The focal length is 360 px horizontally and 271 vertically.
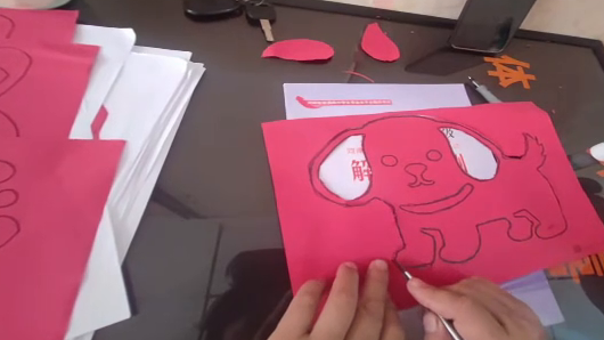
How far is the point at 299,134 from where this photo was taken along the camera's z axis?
1.050ft

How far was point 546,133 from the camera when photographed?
0.34m

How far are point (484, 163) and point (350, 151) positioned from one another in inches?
5.26

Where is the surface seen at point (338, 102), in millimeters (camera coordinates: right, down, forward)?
(36, -88, 339)

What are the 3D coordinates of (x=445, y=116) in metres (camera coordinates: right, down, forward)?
(0.146, -0.072, 0.339)

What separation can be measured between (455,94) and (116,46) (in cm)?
33.4

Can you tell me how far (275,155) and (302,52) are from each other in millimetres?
154

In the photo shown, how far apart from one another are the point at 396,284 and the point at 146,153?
0.23 meters

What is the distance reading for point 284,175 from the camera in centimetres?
30.8

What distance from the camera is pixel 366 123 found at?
0.33 meters

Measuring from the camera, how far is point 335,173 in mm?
313

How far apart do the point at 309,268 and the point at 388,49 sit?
300mm

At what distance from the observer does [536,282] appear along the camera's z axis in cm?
28.8

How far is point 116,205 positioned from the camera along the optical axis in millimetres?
296

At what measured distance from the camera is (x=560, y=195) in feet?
1.05

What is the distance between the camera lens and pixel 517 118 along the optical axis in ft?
1.12

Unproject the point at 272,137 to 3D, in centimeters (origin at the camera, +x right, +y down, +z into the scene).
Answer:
(-2.4, -4.0, 31.9)

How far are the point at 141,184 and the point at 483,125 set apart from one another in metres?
0.31
